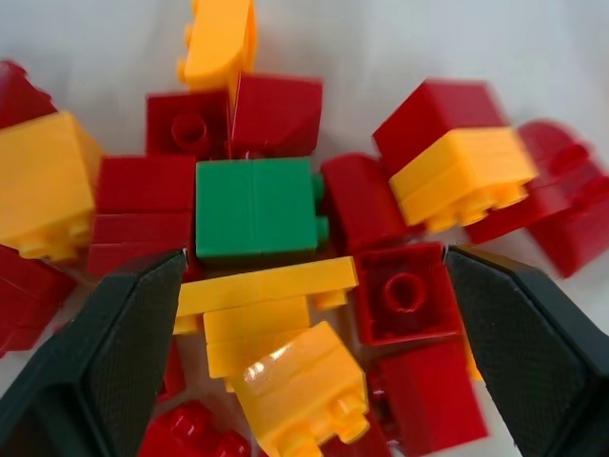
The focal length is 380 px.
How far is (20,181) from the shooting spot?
0.110 metres

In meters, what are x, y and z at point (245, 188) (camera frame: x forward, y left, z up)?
(0.117, 0.017, 0.012)

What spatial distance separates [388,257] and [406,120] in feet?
0.150

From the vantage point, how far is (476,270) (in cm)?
8.7

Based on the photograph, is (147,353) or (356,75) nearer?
(147,353)

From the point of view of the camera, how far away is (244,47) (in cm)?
13.3

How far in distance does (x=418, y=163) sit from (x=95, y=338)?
0.329 feet

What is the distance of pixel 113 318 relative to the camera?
0.209 feet

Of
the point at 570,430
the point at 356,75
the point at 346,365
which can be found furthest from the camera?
the point at 356,75

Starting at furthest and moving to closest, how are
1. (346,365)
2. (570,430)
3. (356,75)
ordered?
(356,75), (346,365), (570,430)

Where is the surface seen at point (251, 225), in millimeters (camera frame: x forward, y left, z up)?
(114, 14, 1)

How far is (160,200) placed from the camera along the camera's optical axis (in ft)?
0.376

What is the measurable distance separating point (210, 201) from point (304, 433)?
0.071 m

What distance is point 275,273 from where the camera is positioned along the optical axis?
111mm

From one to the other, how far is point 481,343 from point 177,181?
95 millimetres

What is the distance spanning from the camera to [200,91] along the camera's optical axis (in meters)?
0.130

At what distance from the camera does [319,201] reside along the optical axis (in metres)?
0.127

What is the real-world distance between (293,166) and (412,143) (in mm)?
40

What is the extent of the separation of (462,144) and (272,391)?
0.087 meters

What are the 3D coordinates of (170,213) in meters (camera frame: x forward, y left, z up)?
(0.114, 0.039, 0.004)

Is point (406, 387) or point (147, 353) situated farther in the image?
point (406, 387)

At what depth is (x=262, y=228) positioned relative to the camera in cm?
11.4

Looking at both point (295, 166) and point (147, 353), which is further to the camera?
point (295, 166)
